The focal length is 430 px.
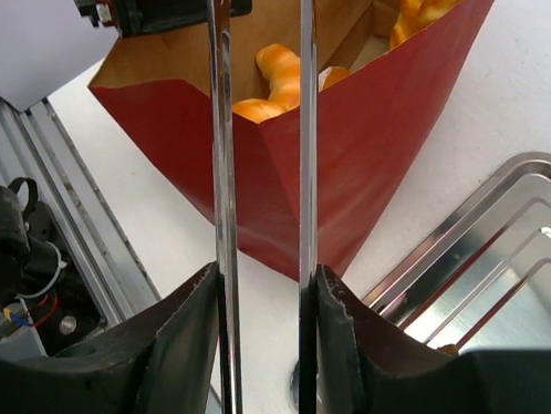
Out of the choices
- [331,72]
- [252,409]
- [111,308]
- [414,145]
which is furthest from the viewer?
[111,308]

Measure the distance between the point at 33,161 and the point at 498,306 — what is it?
59.9cm

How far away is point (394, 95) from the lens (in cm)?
23.3

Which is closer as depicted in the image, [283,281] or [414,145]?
[414,145]

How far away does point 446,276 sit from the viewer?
0.406m

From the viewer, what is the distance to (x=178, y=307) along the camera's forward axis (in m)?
0.102

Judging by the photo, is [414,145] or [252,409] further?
[252,409]

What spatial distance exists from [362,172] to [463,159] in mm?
226

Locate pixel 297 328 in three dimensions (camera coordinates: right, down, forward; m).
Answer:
(0.021, 0.120, 0.423)

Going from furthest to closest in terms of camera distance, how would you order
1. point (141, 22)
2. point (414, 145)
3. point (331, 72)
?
point (331, 72)
point (414, 145)
point (141, 22)

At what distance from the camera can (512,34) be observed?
508 mm

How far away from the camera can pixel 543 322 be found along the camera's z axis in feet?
1.213

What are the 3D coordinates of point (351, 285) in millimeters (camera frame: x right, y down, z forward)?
(75, 77, 425)

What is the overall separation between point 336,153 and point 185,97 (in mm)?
86

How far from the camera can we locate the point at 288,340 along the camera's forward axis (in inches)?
16.36

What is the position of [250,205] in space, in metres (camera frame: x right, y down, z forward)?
(-0.016, -0.001, 0.283)

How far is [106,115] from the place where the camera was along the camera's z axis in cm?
60.2

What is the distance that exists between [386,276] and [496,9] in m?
0.366

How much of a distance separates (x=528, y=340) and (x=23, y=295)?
20.07 inches

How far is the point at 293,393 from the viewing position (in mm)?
393

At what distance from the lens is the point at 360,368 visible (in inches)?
2.61

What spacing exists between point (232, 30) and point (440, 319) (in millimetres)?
307

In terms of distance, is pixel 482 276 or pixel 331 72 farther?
pixel 331 72
